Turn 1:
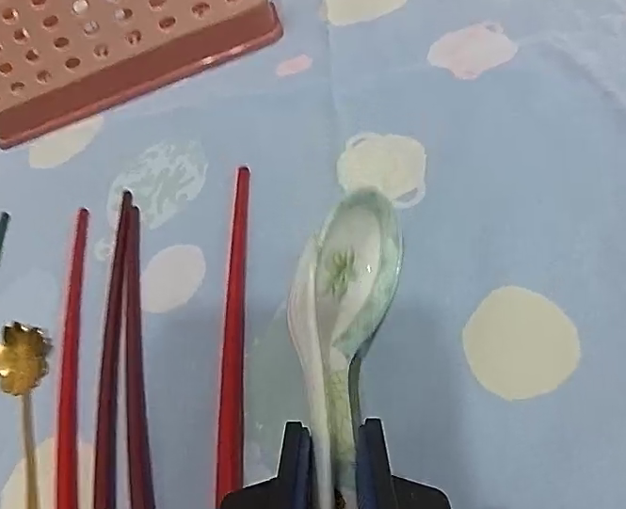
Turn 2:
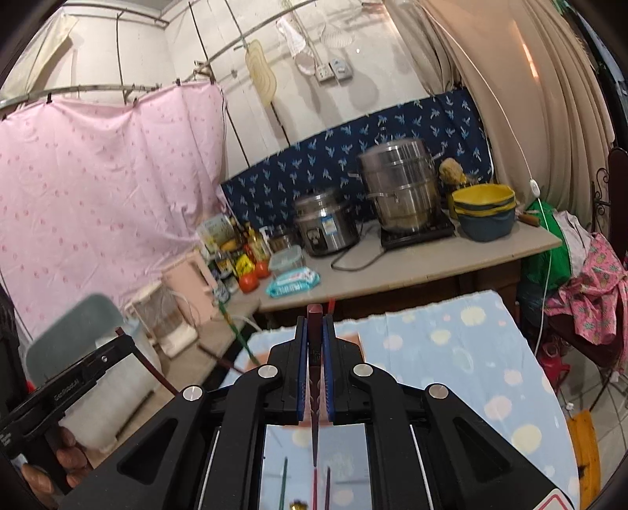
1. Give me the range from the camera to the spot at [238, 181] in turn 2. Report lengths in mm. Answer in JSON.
{"answer_mm": 1302}
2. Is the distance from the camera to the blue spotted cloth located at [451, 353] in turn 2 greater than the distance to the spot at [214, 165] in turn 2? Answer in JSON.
{"answer": false}
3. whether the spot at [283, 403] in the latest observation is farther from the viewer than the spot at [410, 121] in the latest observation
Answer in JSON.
{"answer": false}
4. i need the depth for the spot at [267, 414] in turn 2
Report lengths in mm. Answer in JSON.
{"answer_mm": 63}
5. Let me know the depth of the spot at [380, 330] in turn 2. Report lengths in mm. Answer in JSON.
{"answer_mm": 545}
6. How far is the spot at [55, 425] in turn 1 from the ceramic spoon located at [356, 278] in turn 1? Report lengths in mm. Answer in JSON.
{"answer_mm": 121}
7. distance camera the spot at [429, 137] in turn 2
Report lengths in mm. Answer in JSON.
{"answer_mm": 946}
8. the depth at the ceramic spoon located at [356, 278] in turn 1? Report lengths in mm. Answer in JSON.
{"answer_mm": 151}
